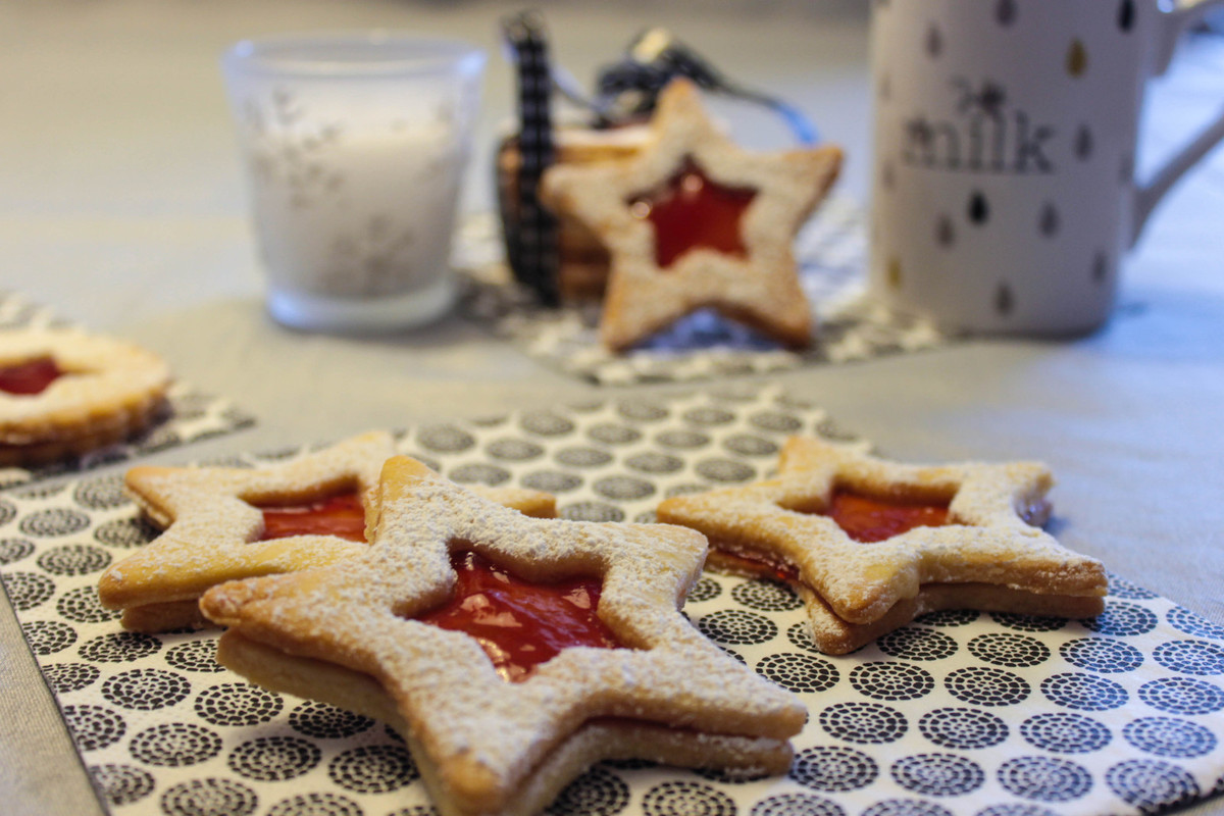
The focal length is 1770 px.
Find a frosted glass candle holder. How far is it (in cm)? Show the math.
Location: (354, 171)
Edges: (349, 35), (361, 330)
Size in the image = √((361 − 349)² + (330 − 35)²) = 295 px
Real size ≈ 6.8 cm
Distance from the camera = focal length × real size / size in the image = 1770 × 6.8 / 295 = 40.8 cm
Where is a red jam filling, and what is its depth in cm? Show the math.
Location: (521, 615)
Edges: (421, 615), (619, 643)
Size in the image = √((619 − 421)² + (643 − 615)²) = 200 px
Real size ≈ 2.8 cm
Distance from the camera = focal length × real size / size in the image = 1770 × 2.8 / 200 = 24.8 cm
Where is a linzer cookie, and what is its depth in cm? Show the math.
Location: (252, 527)
Edges: (102, 575), (546, 495)
Size in the image = √((546 − 102)² + (575 − 495)²) = 451 px
Real size ≈ 7.3 cm
Distance from the camera = focal length × real size / size in the image = 1770 × 7.3 / 451 = 28.6 cm
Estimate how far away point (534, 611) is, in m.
0.253
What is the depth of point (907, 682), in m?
0.260
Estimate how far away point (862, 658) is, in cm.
26.6
